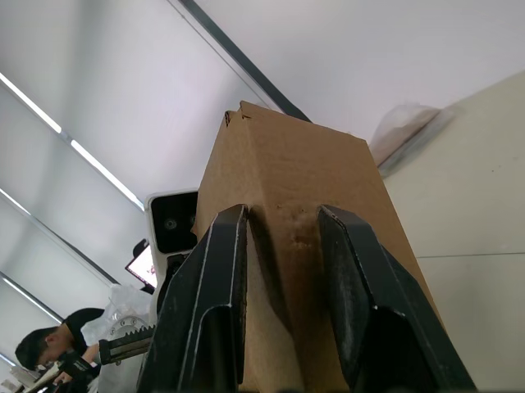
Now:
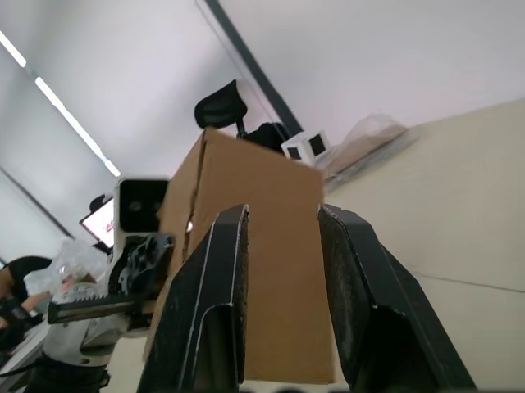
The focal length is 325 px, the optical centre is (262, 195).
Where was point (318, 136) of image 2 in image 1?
hidden
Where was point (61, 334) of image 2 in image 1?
[114, 373]
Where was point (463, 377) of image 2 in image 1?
on the gripper
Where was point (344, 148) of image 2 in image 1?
[375, 144]
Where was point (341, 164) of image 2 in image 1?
[376, 160]
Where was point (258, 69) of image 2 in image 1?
[273, 88]
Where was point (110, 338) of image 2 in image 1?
hidden
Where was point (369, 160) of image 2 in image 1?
[405, 149]
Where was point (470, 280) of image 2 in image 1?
out of view
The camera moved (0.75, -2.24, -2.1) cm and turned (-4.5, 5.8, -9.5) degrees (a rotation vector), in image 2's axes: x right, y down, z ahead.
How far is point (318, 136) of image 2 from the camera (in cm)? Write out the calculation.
In image 1: hidden, so can't triangulate
Estimated depth ≈ 83.3 cm
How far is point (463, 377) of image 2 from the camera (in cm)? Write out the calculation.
In image 1: it moves with the camera, so can't triangulate
Estimated depth ≈ 5.5 cm
